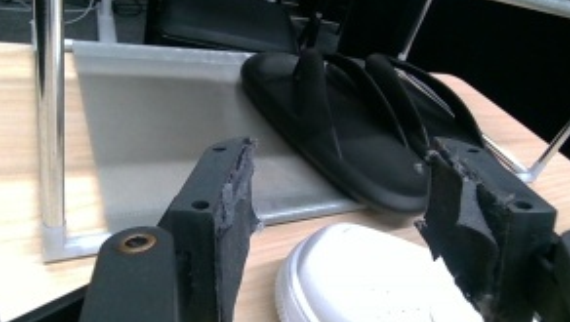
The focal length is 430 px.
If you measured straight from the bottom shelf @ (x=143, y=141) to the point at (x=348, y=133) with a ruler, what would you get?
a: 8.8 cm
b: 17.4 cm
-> b
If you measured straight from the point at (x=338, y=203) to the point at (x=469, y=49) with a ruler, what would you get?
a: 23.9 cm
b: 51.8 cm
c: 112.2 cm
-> c
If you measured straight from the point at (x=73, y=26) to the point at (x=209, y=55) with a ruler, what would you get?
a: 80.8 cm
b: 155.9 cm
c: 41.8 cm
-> b
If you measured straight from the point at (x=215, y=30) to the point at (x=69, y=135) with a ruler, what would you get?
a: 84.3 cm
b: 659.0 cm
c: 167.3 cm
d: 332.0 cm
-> a
